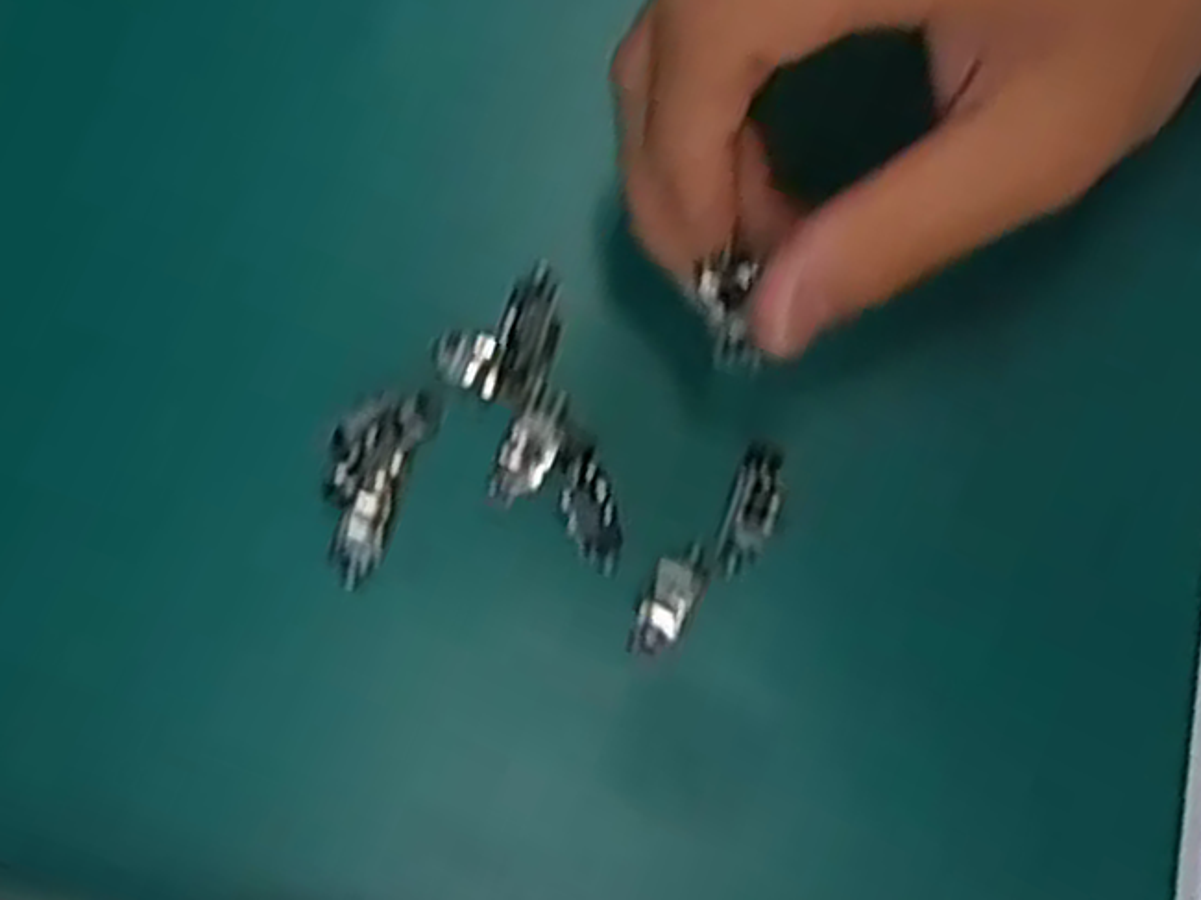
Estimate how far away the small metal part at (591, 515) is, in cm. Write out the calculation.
Opposite edges: (571, 445), (607, 573)
Real size ≈ 2.9 cm
Apparent size = sqrt((607 - 571)^2 + (573 - 445)^2) = 133 px
Focal length ≈ 1460 px
Distance from the camera = focal length * real size / apparent size = 1460 * 2.9 / 133 = 31.8 cm
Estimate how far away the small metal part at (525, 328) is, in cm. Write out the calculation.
Opposite edges: (529, 271), (527, 404)
Real size ≈ 2.9 cm
Apparent size = sqrt((529 - 527)^2 + (404 - 271)^2) = 133 px
Distance from the camera = focal length * real size / apparent size = 1460 * 2.9 / 133 = 31.8 cm
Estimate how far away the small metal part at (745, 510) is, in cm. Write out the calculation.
Opposite edges: (766, 442), (726, 577)
Real size ≈ 3.0 cm
Apparent size = sqrt((766 - 726)^2 + (577 - 442)^2) = 141 px
Distance from the camera = focal length * real size / apparent size = 1460 * 3.0 / 141 = 31.1 cm
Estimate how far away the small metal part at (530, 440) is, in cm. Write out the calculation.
Opposite edges: (561, 394), (497, 503)
Real size ≈ 2.8 cm
Apparent size = sqrt((561 - 497)^2 + (503 - 394)^2) = 126 px
Distance from the camera = focal length * real size / apparent size = 1460 * 2.8 / 126 = 32.4 cm
